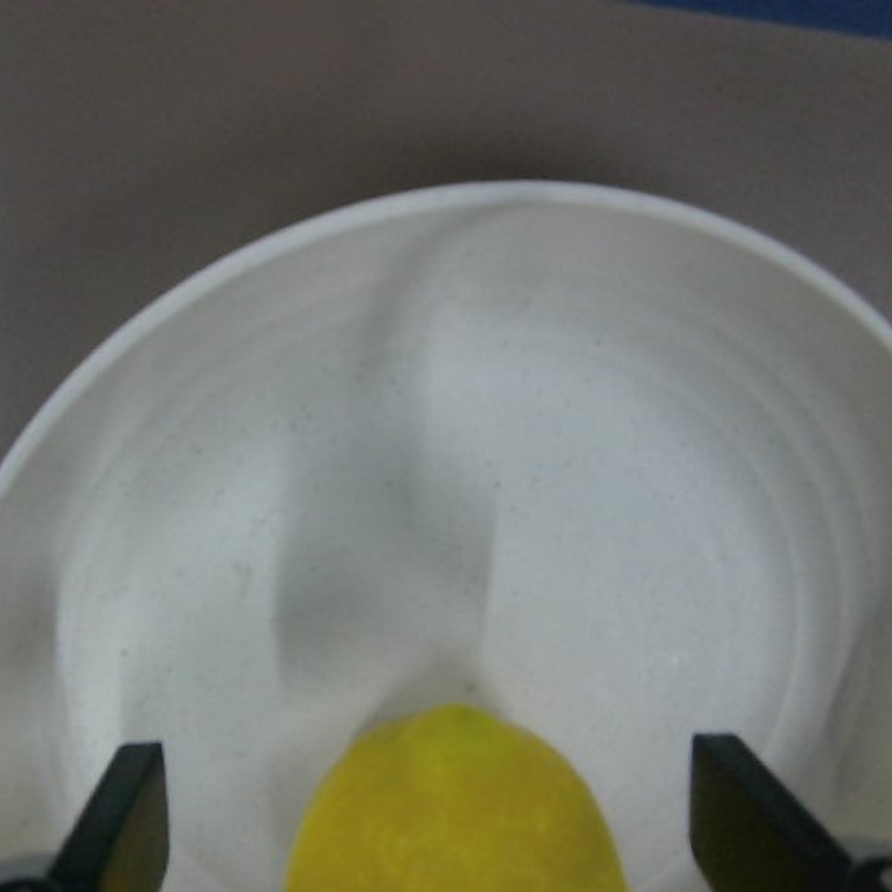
Compute the distance from the fingertips to the lemon @ [452, 800]. A rough figure will do.
Answer: It measures 2 cm.
